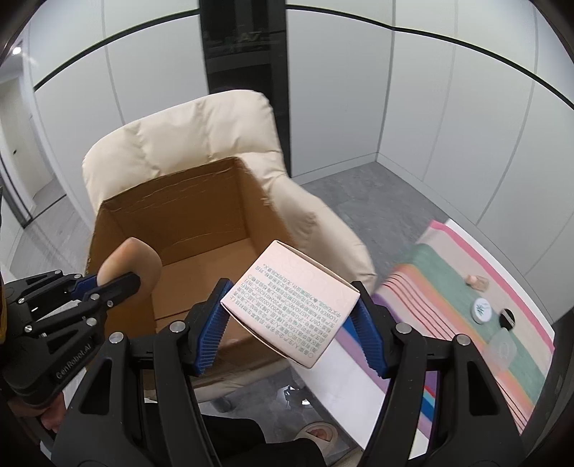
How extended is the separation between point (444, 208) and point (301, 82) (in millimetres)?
1106

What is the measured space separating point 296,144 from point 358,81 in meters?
0.53

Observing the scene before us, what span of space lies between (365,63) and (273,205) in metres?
1.20

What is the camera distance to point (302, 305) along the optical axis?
9.1 centimetres

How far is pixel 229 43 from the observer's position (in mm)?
622

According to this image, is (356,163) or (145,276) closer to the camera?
(145,276)

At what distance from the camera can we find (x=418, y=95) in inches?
37.74

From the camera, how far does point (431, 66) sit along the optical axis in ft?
2.55

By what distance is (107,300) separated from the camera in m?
0.11

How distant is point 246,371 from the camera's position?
29.0 centimetres

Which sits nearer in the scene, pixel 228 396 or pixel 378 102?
pixel 228 396

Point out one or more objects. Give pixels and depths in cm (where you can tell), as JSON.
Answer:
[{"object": "sponge", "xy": [129, 262], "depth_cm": 14.2}, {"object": "striped cloth", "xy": [466, 287], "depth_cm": 34.2}, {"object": "white-lidded jar", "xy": [481, 310]}, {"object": "pale pink printed carton", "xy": [291, 287], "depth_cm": 9.6}, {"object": "clear container", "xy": [504, 350]}, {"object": "open cardboard box", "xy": [187, 216], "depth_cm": 40.4}]

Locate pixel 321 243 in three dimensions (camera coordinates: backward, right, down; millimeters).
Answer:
(-402, 63, 30)

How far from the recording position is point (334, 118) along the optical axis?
1.12 meters

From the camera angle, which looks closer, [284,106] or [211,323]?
[211,323]

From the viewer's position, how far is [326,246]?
1.288 ft

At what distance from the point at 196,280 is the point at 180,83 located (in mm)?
734

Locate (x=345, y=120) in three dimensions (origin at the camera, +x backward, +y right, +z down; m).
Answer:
(-1.165, 0.340, -0.622)
